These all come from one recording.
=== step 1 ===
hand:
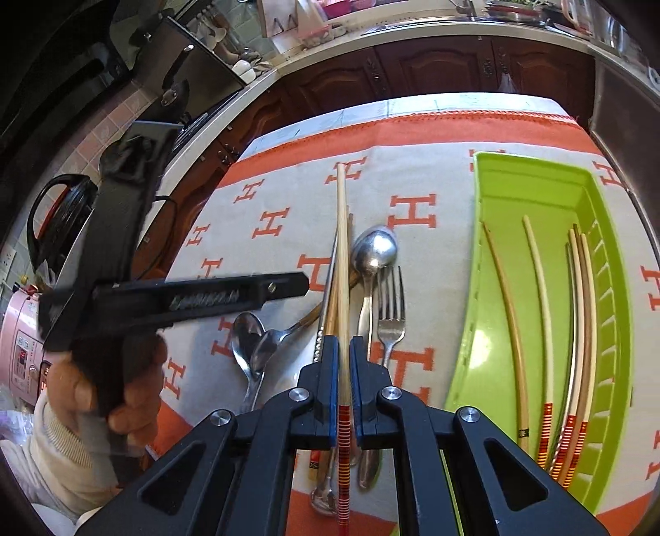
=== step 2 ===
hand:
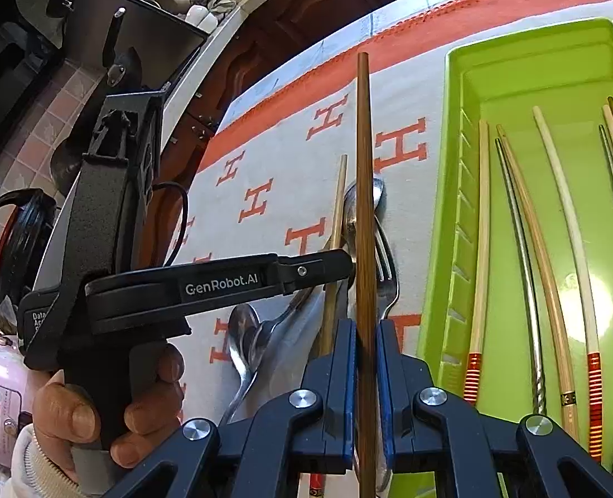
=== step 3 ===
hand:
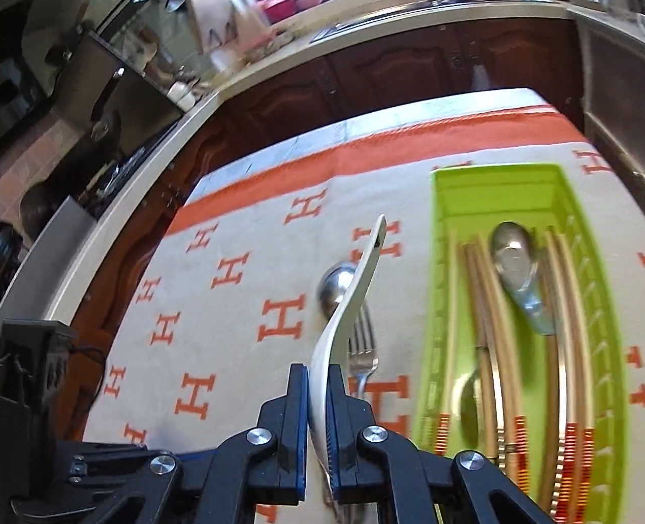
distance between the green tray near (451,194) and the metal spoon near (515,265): 0.087 m
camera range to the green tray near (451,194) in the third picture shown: 0.252 m
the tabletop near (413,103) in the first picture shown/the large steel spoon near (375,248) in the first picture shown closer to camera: the large steel spoon
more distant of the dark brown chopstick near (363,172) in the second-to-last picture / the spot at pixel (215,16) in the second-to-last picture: the spot at pixel (215,16) in the second-to-last picture
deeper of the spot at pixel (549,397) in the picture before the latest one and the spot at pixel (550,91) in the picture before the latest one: the spot at pixel (550,91) in the picture before the latest one
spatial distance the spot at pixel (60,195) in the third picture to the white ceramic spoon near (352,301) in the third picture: 0.974 m
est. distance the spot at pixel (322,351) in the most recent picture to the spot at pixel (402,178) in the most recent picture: 0.267 m
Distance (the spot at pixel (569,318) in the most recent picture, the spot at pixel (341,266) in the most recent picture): 0.198 m
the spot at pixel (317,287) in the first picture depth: 0.230 m
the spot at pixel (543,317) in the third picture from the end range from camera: 0.135 m
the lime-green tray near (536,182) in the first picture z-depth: 0.162 m
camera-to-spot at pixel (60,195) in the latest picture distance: 0.666 m
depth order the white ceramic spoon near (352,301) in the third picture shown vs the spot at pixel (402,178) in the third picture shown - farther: the spot at pixel (402,178) in the third picture shown
